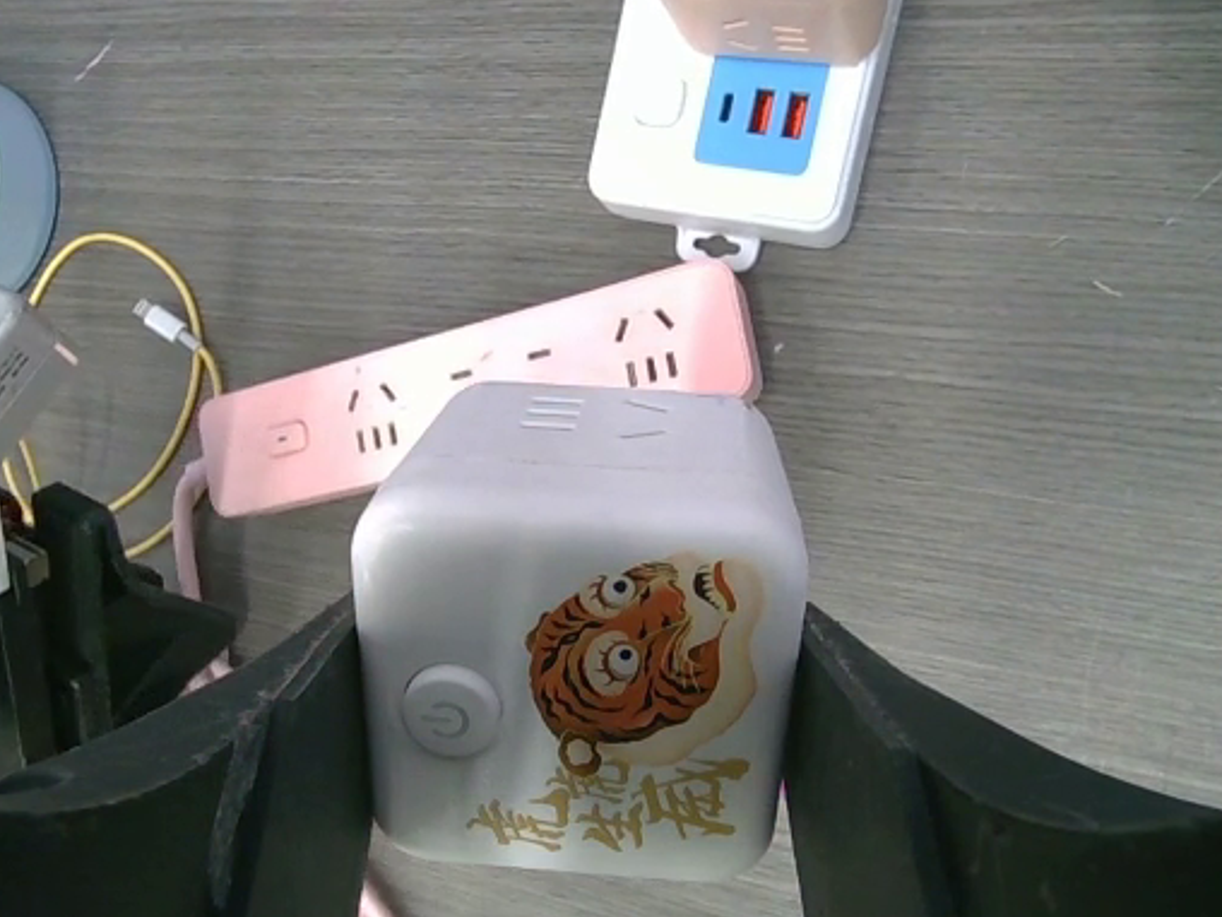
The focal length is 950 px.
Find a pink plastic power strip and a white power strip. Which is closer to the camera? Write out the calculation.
Pink plastic power strip: pixel (318, 434), depth ≈ 32.3 cm
White power strip: pixel (787, 191), depth ≈ 26.9 cm
Compare the depths: 26.9 < 32.3
Closer: white power strip
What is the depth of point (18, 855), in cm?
5.2
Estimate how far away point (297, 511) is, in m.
0.36
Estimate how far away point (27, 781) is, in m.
0.07
